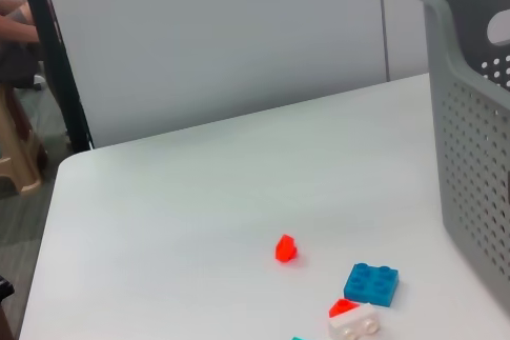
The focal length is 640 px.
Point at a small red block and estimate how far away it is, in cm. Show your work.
Pixel: (286, 248)
Opposite edges: (286, 235), (286, 261)
Span in the image = 261 - 235 = 26 px
Real span: about 2.1 cm
Depth = focal length * real span / span in the image = 640 * 2.1 / 26 = 51.7 cm
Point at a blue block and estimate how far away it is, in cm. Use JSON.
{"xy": [370, 284], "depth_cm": 45.1}
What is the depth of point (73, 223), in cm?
64.0
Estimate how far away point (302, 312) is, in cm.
45.4
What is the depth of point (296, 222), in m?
0.557
